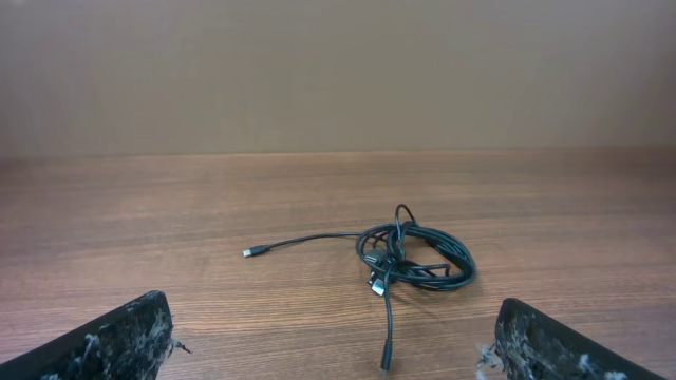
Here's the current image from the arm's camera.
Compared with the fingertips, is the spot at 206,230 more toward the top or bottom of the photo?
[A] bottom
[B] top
[B] top
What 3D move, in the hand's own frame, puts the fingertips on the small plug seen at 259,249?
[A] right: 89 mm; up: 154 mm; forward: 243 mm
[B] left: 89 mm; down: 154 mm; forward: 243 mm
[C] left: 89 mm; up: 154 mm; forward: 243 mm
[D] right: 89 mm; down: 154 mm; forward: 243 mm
[B] left: 89 mm; down: 154 mm; forward: 243 mm
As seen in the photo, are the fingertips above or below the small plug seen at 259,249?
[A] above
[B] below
[B] below
